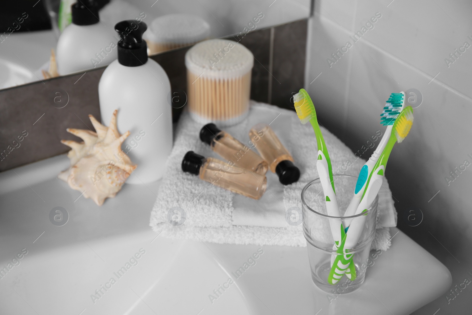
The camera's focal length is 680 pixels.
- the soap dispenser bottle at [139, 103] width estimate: 7.2 cm
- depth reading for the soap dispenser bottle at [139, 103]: 71.5 cm
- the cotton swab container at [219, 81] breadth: 7.4 cm
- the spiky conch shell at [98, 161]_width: 7.4 cm
